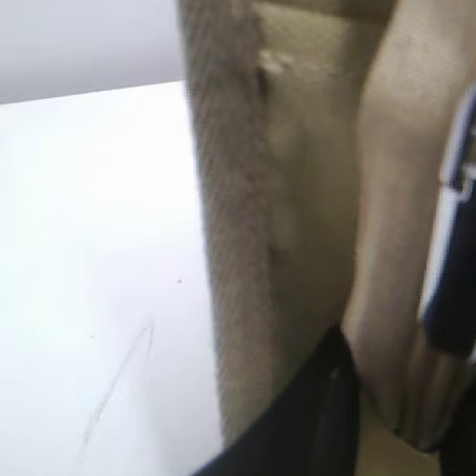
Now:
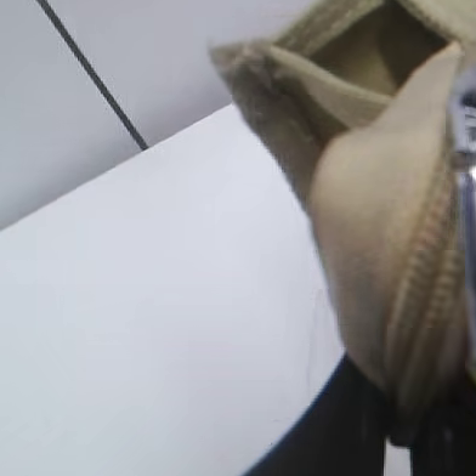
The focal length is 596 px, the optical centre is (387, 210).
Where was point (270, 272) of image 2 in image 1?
[90, 269]
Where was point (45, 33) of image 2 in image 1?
out of view
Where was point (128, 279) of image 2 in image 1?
out of view
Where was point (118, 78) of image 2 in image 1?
out of view
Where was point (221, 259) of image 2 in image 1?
[28, 238]
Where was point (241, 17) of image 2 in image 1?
out of view
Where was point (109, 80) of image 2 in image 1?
out of view
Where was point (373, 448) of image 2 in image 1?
on the gripper
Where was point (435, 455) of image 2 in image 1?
on the gripper
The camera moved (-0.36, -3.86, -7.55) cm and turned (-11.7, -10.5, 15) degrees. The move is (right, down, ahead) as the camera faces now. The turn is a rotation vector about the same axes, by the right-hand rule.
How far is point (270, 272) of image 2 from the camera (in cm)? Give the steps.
Match in image 1: (90, 269)
Lens distortion: small
Without the rotation = (90, 269) rotated by (11.7, 10.5, -15) degrees = (225, 204)
Shift in y = 204 − 272 = -68 px
Pixels from centre = 204 − 210 = -6 px
Depth = (focal length × move down − pixels from centre × move ahead) ÷ shift = (596 × (-3.86) − (-6) × (-7.55)) ÷ (-68) = (-2300.56 − 45.3) ÷ (-68) = -2345.86 ÷ (-68) = 34.5 cm
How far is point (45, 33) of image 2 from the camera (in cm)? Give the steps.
Match in image 1: out of view, so can't triangulate
Depth by eye ≈ 39.1 cm
